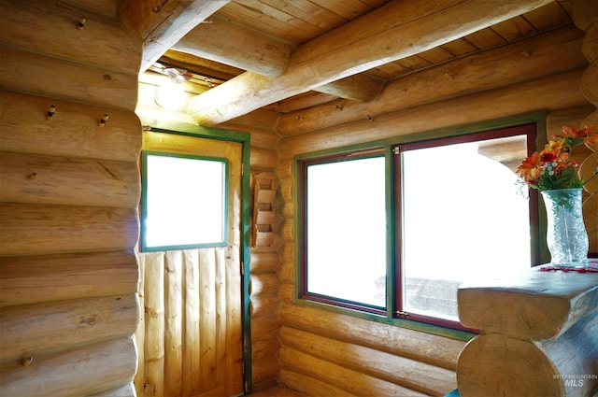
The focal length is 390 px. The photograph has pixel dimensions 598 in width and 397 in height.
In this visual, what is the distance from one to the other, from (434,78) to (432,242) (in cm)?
128

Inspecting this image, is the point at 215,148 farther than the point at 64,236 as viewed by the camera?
Yes

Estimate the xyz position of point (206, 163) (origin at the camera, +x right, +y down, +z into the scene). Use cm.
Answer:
(-89, -33, 374)

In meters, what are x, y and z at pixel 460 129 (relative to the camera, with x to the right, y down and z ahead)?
(1.18, -0.51, 2.87)

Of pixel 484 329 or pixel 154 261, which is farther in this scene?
pixel 154 261

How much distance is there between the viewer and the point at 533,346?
1.08m

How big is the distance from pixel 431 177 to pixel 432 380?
157 centimetres

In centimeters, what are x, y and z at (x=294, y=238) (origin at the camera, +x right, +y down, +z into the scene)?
(-4, 43, 414)

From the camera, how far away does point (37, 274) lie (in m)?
1.78

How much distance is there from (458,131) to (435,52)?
0.59m

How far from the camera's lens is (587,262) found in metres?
1.72

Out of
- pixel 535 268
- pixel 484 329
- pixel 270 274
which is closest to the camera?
pixel 484 329

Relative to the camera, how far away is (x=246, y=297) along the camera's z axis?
3965 mm

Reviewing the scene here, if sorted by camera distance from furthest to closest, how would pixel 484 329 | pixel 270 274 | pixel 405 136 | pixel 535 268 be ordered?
pixel 270 274 → pixel 405 136 → pixel 535 268 → pixel 484 329

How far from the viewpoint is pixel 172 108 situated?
3.49m

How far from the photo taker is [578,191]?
5.70 ft

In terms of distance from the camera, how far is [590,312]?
128 cm

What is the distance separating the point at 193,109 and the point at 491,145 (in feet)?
8.13

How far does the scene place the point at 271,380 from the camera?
4133 millimetres

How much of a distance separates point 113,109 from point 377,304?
2640mm

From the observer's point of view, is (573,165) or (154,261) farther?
(154,261)

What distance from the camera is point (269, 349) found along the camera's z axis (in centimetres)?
415

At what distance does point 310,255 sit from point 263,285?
0.60m
